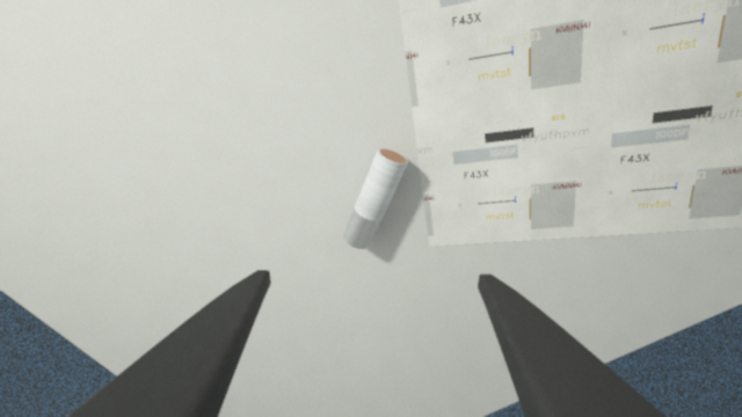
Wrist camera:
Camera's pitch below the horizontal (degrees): 63°
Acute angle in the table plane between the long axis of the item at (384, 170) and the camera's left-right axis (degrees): 69°
